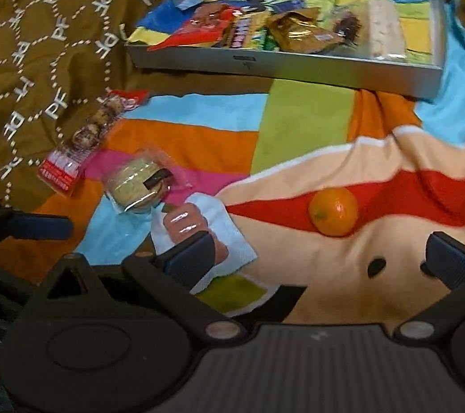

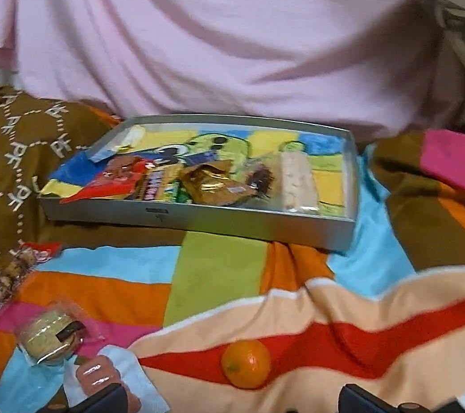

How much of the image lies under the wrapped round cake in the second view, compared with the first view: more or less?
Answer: Less.
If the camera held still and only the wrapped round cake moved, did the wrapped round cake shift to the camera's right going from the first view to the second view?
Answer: No.
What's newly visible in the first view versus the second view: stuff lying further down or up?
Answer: Down.
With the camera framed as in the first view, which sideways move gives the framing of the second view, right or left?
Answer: Right.
